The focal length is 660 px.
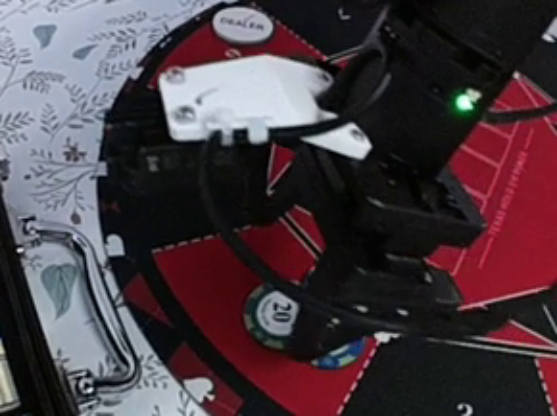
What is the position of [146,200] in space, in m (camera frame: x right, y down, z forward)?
(-0.076, -0.004, 0.375)

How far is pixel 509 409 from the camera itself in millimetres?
322

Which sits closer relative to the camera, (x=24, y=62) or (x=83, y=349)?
(x=83, y=349)

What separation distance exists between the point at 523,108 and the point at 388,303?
1.046 feet

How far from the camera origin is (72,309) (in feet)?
1.055

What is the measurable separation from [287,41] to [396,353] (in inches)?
10.53

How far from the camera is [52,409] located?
0.249 meters

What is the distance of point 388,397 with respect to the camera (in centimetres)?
31.7

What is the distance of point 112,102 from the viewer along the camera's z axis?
423 mm

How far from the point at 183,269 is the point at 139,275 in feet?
0.078

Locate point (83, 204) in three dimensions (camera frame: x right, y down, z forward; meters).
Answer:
(-0.112, -0.002, 0.366)

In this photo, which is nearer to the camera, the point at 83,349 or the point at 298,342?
the point at 298,342

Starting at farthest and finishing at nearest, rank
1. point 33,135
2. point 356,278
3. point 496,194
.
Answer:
point 496,194 → point 33,135 → point 356,278

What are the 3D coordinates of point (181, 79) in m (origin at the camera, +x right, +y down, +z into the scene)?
(-0.036, -0.047, 0.235)

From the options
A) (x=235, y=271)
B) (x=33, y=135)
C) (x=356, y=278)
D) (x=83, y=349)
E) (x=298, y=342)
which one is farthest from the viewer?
(x=33, y=135)

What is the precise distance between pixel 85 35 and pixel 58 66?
4.3cm

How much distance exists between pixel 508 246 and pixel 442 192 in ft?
0.545

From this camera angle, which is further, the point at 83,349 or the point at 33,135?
the point at 33,135

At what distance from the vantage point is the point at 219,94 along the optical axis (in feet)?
0.768

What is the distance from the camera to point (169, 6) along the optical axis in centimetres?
50.9

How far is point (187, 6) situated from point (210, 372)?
1.049 ft

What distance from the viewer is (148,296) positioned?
332mm

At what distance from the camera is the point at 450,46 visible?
0.720ft
